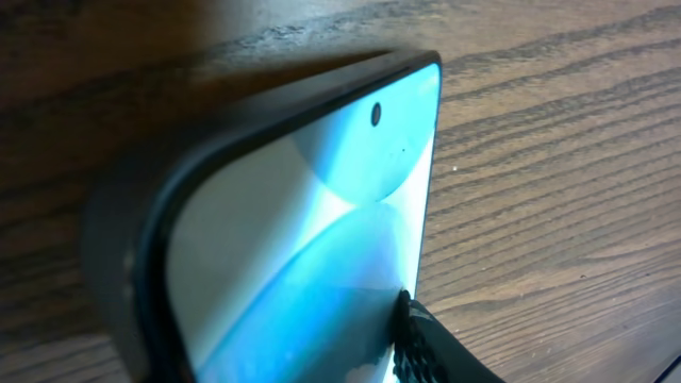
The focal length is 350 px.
<question>Tell me how far into the scene pixel 597,347 sits, measured from the camera. Report lengths in cm. Return JSON.</question>
<answer>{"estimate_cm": 22.2}</answer>
<question>How far is pixel 379,151 to pixel 597,347 (cm)? Return JSON.</question>
<answer>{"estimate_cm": 24.4}</answer>
<question>Am I right that pixel 346,110 is closer to the camera than pixel 488,90, or not? Return JSON.</question>
<answer>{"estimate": true}</answer>
<question>Find the difference in distance from the camera, pixel 481,221 versus pixel 379,151. Report lengths in cm. Return JSON.</question>
<answer>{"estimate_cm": 4.4}</answer>
<question>What distance is there between pixel 346,110 and pixel 430,151 (cm)? Return JSON.</question>
<answer>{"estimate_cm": 3.4}</answer>
